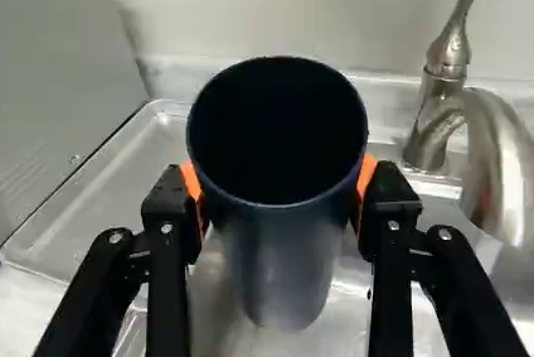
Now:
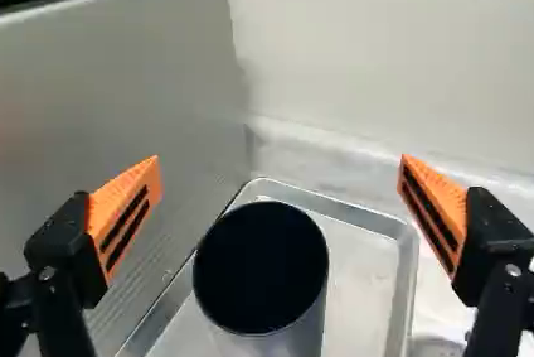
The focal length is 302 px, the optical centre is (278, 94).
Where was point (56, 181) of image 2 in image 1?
out of view
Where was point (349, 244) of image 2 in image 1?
hidden
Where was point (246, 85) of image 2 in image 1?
[135, 26]
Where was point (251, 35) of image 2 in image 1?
out of view
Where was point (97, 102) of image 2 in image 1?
out of view
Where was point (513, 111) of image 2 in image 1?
[311, 19]
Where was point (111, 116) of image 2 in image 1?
[3, 31]
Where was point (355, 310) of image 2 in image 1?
hidden
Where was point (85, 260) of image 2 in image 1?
on the gripper
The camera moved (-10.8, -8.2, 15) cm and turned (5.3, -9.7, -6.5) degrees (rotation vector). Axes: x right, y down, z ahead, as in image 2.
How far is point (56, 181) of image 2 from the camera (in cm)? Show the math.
Same point in image 1: out of view, so can't triangulate
Depth: about 19.4 cm
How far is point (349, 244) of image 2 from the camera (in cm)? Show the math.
Same point in image 1: hidden, so can't triangulate
Depth: about 38.0 cm
